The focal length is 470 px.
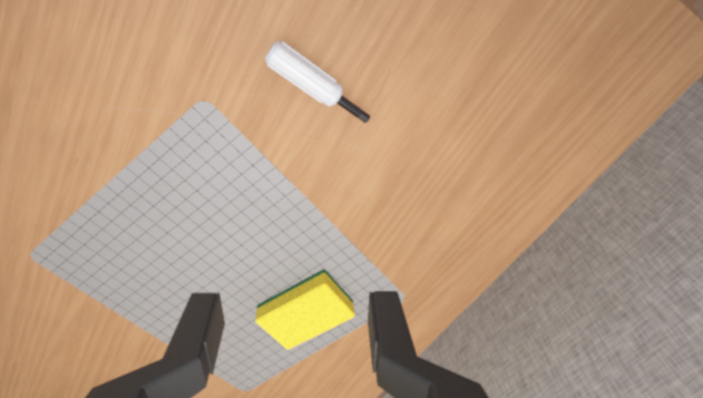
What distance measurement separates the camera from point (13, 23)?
38.4cm

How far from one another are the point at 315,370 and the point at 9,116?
0.481 m

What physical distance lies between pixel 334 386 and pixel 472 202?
355 mm

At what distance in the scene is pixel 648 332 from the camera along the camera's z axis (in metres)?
0.721

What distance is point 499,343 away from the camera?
0.966m

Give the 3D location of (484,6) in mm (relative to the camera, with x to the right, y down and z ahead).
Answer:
(113, -165, 415)

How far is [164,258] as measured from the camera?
52.6 cm

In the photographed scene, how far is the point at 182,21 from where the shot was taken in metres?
0.397

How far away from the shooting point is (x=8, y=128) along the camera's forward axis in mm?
430

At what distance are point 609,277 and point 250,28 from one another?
2.399 feet

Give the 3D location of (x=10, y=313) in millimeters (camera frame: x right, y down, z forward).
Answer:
(-422, 142, 551)

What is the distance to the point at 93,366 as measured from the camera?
24.18 inches

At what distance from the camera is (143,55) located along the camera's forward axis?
1.337ft
